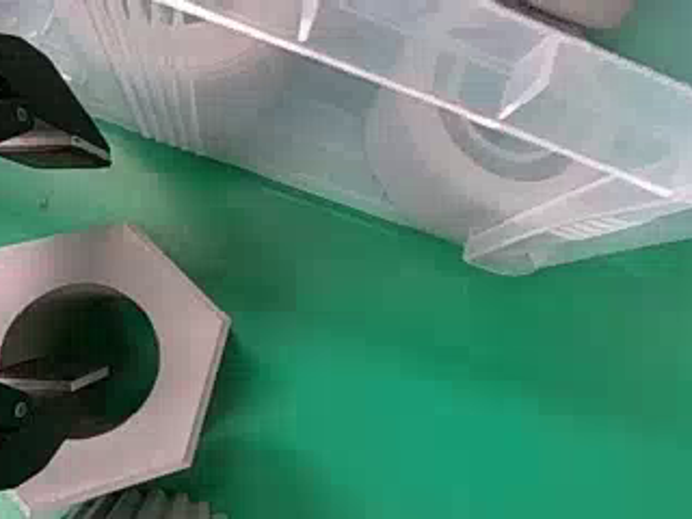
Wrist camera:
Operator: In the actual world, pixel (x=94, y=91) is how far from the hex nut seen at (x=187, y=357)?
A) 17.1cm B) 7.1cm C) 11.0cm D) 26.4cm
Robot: C) 11.0cm
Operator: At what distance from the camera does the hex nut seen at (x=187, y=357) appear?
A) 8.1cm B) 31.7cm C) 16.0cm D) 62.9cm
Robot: C) 16.0cm
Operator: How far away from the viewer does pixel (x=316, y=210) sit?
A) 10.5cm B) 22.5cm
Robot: B) 22.5cm
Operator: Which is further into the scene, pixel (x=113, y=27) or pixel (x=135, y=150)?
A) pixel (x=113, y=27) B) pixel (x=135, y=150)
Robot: B) pixel (x=135, y=150)
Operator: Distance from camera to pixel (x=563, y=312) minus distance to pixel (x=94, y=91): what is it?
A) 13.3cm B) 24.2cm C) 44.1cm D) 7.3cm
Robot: D) 7.3cm
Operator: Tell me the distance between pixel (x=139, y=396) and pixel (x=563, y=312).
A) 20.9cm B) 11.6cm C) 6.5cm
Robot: A) 20.9cm
